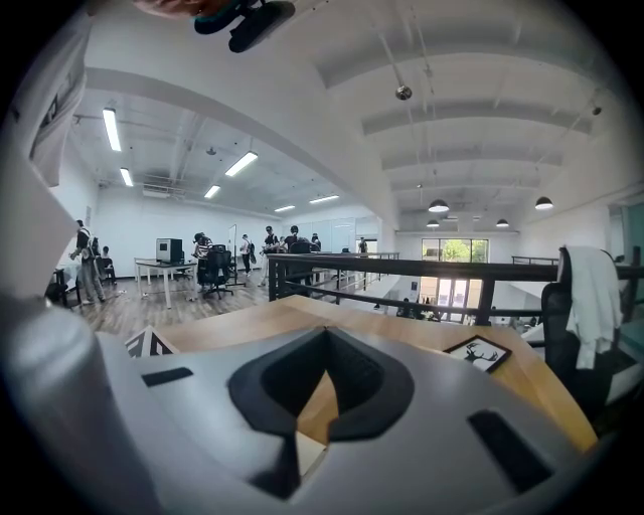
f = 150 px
closer: the spot at pixel (358, 129) or the spot at pixel (336, 124): spot at pixel (336, 124)
estimated depth of the spot at pixel (250, 213) (metres): 5.98
the spot at pixel (282, 124) distance from lens (metres): 1.21
3D distance between the spot at pixel (358, 129) and the spot at pixel (245, 139) (metres): 2.59
closest between the spot at pixel (378, 142) and the spot at pixel (268, 332): spot at pixel (268, 332)
the spot at pixel (245, 139) z-depth (metres): 2.82
